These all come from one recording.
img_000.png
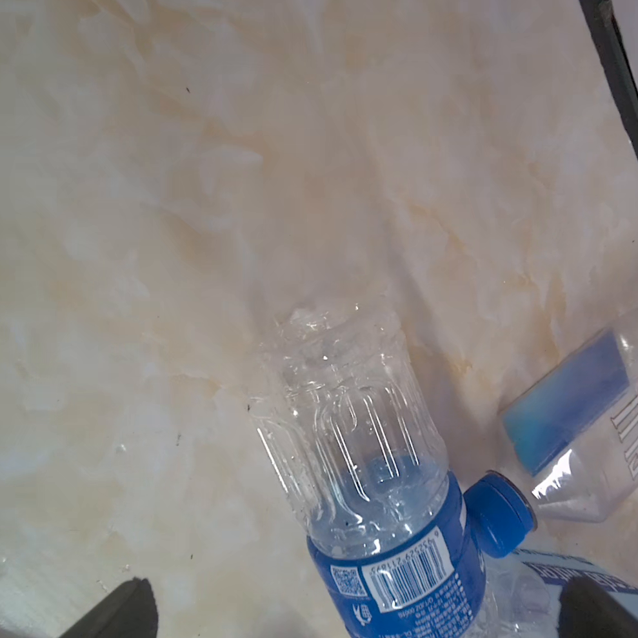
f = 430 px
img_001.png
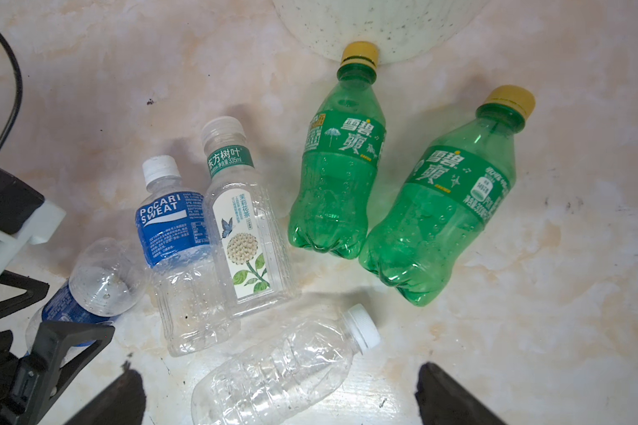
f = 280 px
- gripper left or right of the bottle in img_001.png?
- Left.
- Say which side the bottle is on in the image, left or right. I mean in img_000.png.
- Right.
